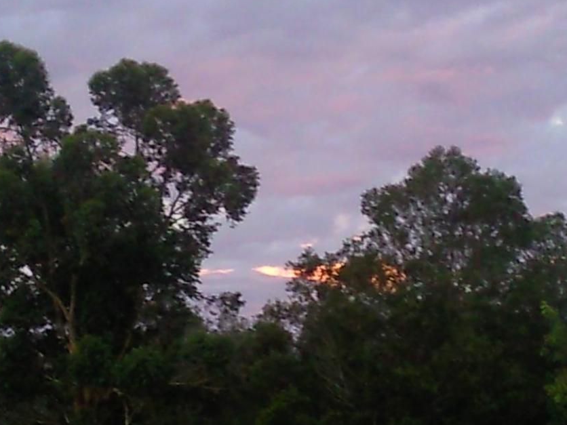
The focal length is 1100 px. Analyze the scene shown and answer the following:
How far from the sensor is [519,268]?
109 feet

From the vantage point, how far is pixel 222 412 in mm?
30246

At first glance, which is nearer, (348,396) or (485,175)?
(348,396)

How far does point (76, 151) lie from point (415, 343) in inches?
401

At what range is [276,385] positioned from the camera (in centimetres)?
2947

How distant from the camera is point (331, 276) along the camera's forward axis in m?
31.3

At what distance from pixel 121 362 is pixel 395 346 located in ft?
23.3

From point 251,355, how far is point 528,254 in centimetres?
973

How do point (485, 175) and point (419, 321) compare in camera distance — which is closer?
point (419, 321)

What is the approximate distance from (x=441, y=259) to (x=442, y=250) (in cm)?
34

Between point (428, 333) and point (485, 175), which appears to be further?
point (485, 175)

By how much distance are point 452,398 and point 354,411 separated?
2.47 meters

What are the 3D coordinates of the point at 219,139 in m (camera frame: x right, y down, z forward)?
(-1.81, -2.07, 30.92)

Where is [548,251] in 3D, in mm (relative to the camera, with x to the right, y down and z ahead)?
(8242, 1216, 34373)

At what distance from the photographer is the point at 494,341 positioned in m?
28.8

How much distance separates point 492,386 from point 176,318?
8.86 m

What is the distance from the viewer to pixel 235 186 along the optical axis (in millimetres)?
30536

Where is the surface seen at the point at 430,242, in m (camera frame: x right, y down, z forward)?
(4.60, 0.93, 34.57)

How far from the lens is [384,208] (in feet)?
115

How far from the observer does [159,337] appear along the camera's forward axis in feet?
101

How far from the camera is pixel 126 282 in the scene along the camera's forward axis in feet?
101
